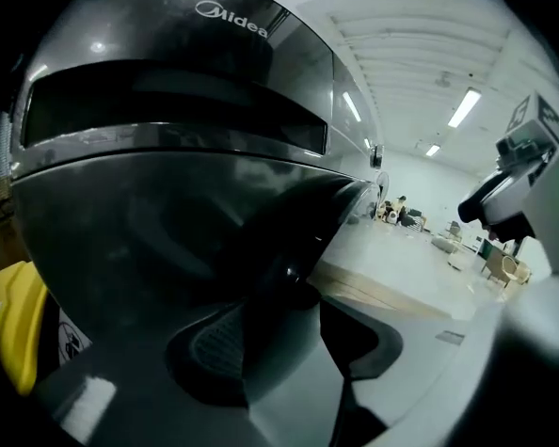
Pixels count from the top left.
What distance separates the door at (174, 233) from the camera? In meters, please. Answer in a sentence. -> The distance between the camera and the door at (174, 233) comes out to 0.059 m.
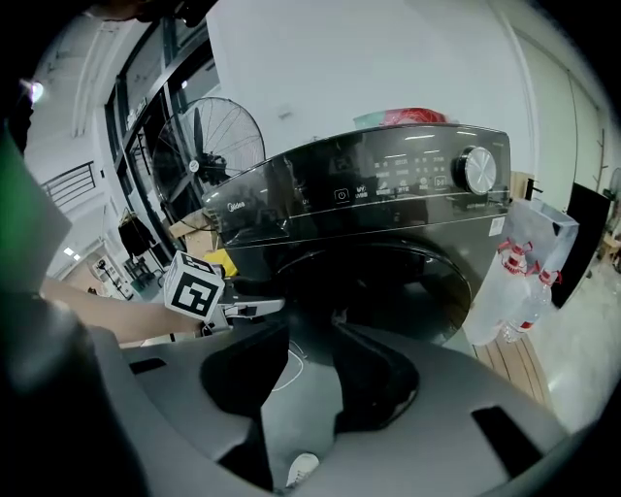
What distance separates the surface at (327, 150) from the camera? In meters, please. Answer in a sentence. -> The distance between the camera and the surface at (327, 150) comes out to 0.161 m.
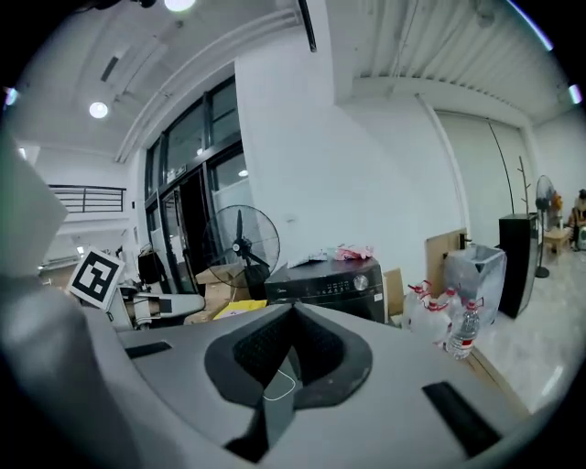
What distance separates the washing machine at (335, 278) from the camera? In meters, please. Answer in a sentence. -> The distance between the camera and the washing machine at (335, 278) comes out to 0.586 m.
